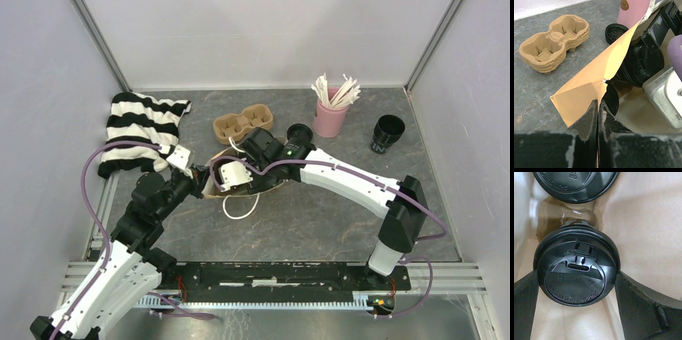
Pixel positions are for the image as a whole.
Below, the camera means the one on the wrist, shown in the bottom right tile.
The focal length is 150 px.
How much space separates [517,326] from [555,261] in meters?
0.061

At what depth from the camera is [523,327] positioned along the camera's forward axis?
0.097 metres

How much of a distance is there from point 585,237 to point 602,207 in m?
0.108

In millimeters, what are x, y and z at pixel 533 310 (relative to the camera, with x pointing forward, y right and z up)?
(118, -53, -44)

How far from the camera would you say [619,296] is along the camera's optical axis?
132 millimetres

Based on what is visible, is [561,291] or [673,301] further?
[561,291]

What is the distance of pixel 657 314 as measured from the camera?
0.235ft

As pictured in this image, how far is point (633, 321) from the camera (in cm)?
10.0

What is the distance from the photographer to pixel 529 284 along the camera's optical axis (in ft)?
0.356

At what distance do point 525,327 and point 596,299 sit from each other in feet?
0.235

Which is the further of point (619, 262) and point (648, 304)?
point (619, 262)

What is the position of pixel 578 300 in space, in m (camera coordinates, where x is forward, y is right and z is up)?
(0.152, -0.020, -0.046)

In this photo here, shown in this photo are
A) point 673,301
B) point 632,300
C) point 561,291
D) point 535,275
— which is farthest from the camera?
point 561,291

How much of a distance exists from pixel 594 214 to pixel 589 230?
0.330ft

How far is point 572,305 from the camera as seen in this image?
0.153 metres

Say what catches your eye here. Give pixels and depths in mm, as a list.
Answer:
- small black disposable cup [576, 259]: 134 mm

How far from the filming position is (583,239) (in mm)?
130

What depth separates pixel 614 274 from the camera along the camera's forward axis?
14.3 cm
